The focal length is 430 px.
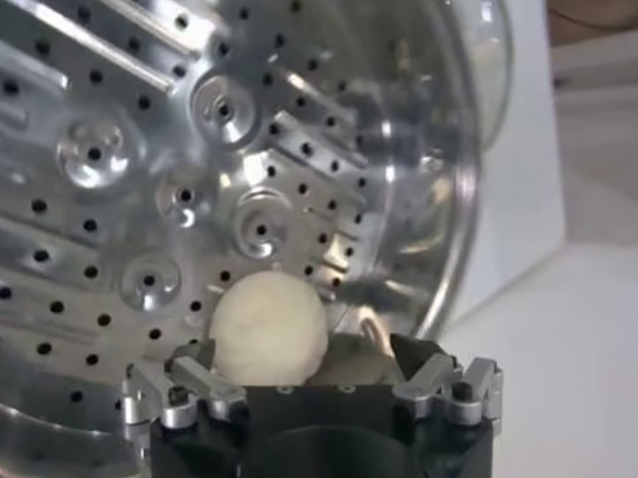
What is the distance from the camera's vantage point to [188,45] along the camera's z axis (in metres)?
0.219

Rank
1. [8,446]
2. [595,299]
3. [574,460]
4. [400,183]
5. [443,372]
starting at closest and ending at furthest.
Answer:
[443,372]
[8,446]
[400,183]
[574,460]
[595,299]

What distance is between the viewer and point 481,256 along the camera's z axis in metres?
0.599

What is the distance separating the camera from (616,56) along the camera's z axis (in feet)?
3.564

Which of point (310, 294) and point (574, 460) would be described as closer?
point (310, 294)

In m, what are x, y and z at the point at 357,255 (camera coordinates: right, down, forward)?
(0.026, 0.011, 0.302)

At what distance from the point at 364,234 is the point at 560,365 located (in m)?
0.350

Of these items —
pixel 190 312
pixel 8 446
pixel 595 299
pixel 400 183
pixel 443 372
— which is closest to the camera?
pixel 443 372

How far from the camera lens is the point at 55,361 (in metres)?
0.213

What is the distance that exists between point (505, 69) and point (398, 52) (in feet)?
1.253

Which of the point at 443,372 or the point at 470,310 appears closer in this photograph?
the point at 443,372

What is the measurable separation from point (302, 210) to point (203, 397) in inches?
5.82

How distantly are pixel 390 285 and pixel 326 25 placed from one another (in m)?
0.169

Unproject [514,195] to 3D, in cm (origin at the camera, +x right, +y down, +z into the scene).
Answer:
(26.6, -6.0, 61.4)

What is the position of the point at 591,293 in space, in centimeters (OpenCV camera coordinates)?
(35.9, 7.2, 59.7)

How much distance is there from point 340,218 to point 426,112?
0.273 ft

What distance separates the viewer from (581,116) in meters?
1.179

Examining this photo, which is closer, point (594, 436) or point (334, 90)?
point (334, 90)

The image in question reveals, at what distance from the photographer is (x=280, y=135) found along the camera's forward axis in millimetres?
255

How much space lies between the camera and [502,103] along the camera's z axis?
57.3 centimetres

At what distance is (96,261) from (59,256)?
0.057 ft

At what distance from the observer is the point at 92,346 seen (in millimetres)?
223

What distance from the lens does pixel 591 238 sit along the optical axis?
702 mm
